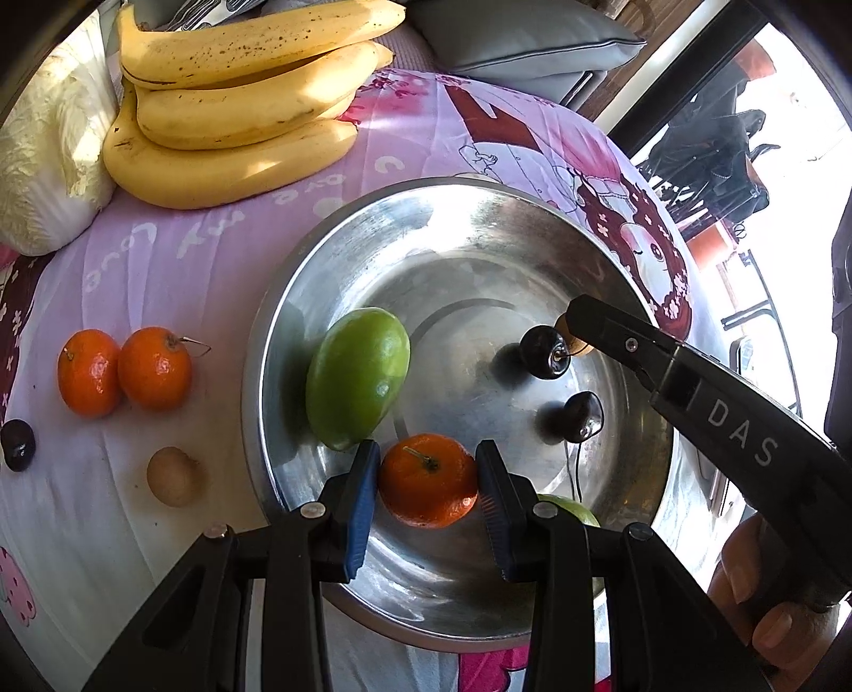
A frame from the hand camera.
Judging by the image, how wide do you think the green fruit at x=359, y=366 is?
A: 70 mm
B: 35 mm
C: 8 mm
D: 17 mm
B
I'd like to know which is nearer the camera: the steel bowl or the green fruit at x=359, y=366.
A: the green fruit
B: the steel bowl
A
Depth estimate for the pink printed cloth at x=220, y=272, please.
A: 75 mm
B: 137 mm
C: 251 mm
B
